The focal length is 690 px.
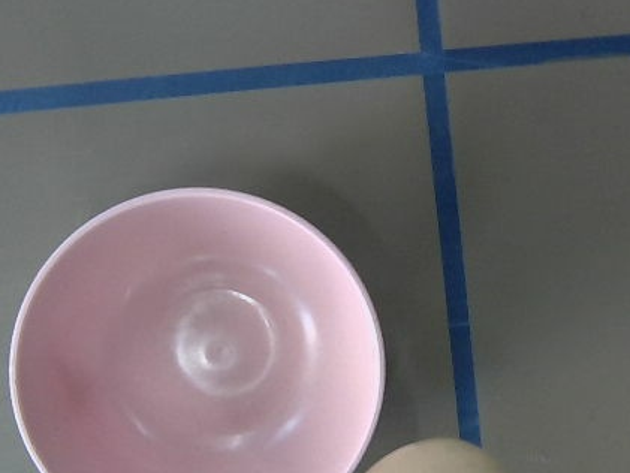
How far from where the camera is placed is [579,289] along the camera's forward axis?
0.308 m

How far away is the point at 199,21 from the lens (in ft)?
1.002

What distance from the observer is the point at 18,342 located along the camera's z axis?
0.834 feet

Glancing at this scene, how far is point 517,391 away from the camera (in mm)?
308

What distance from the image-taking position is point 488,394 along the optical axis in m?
0.308

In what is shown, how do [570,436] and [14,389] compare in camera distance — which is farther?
[570,436]

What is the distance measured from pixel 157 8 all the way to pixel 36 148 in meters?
0.079

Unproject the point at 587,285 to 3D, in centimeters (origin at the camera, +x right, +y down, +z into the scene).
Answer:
(12.4, 2.2, 30.8)

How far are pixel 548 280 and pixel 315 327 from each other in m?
0.109

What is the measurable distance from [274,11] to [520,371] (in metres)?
0.193

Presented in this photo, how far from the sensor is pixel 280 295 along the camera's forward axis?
0.298m

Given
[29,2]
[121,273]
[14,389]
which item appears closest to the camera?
[14,389]

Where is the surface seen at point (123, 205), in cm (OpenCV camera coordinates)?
(-6.7, -1.1, 25.2)

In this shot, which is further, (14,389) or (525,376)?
(525,376)

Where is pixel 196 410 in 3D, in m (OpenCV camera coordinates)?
(-0.051, 0.075, 0.299)

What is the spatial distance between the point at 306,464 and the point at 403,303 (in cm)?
8.3

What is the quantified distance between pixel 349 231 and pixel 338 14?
9.4 cm

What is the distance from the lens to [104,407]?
287 mm

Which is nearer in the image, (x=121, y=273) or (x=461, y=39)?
(x=121, y=273)

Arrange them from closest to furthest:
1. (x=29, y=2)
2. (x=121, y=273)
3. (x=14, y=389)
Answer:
(x=14, y=389)
(x=121, y=273)
(x=29, y=2)

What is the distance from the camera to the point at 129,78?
12.04 inches

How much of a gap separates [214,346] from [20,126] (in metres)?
0.124

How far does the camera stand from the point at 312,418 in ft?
0.938
